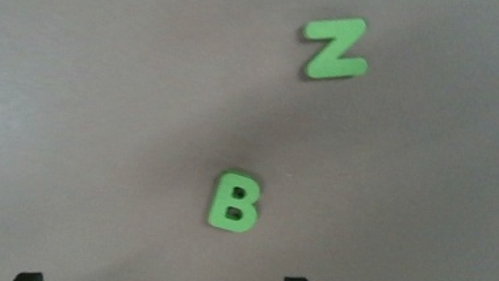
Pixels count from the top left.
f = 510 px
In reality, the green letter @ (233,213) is 2.3 cm wide.
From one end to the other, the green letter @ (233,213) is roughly 3.2 cm.
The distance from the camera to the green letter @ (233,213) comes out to 28.8 cm.
